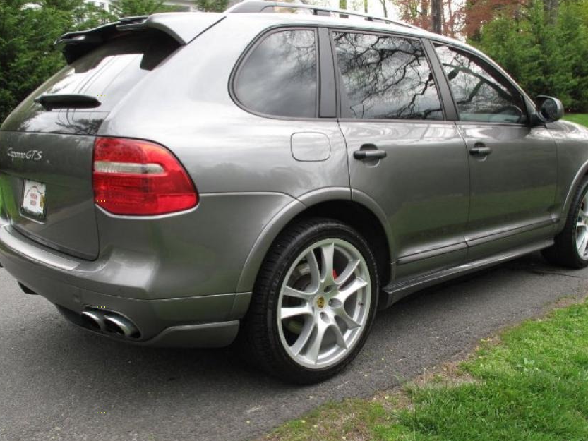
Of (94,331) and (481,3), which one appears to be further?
(481,3)

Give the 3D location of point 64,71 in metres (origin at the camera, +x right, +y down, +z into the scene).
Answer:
(-1.24, -0.81, 3.33)

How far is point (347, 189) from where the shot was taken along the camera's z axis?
2.97 metres

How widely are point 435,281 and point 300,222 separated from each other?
1.18m

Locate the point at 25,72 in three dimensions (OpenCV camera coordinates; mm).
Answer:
(-4571, -2529, 10540)

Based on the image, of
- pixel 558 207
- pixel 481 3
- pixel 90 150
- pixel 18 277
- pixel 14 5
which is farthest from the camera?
pixel 481 3

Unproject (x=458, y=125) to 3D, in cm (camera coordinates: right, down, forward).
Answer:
(102, -59, 371)

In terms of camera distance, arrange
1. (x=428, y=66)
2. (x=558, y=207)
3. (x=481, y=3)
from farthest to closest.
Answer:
(x=481, y=3) > (x=558, y=207) > (x=428, y=66)

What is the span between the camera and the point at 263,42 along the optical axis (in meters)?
2.95

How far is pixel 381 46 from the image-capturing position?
11.4 ft

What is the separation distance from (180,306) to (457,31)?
28.5 meters

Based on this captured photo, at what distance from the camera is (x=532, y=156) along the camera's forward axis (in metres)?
4.18

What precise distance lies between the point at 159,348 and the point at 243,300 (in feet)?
3.30

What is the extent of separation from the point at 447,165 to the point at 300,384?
60.3 inches

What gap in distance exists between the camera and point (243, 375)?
3129mm

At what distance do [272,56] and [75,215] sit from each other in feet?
3.88

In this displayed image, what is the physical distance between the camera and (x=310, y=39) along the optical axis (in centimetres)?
315

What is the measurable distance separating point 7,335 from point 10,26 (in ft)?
27.2

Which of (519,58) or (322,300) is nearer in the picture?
(322,300)

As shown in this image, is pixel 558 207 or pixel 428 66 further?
pixel 558 207

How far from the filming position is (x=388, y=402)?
2792mm

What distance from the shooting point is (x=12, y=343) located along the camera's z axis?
142 inches

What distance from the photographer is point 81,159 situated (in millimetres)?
2603
